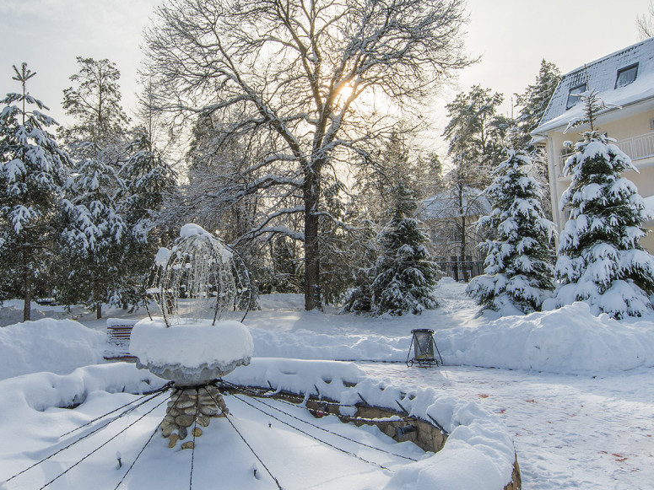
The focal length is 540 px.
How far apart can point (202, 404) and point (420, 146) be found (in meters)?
14.6

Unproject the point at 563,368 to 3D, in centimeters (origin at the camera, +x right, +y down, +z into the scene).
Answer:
(358, 188, 896)

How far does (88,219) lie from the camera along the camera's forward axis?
16.5m

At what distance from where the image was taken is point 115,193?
17.8 m

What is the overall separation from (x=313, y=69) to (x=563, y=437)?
47.4 ft

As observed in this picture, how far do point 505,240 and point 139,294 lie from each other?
11.8 m

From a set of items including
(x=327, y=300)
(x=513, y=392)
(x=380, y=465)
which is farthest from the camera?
(x=327, y=300)

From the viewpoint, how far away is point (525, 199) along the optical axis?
16633mm

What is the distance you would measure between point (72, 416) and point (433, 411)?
3667 millimetres

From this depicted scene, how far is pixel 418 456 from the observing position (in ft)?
16.7

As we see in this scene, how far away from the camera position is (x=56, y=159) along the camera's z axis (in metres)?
16.1

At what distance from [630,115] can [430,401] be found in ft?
71.2

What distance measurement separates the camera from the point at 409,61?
54.7 feet

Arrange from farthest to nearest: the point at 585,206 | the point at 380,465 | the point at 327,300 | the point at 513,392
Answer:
the point at 327,300
the point at 585,206
the point at 513,392
the point at 380,465

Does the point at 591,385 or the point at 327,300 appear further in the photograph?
the point at 327,300

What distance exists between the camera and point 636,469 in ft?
16.2

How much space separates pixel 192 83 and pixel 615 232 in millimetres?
12002

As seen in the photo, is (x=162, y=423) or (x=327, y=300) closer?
(x=162, y=423)

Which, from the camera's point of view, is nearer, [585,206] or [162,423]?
[162,423]

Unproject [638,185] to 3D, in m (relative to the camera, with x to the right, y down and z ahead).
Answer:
(12.27, -2.51, 23.04)

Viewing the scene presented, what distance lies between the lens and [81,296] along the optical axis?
1750 cm

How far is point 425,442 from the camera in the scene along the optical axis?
17.3ft

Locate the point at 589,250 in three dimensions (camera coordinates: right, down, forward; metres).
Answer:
(5.78, 0.07, 12.89)
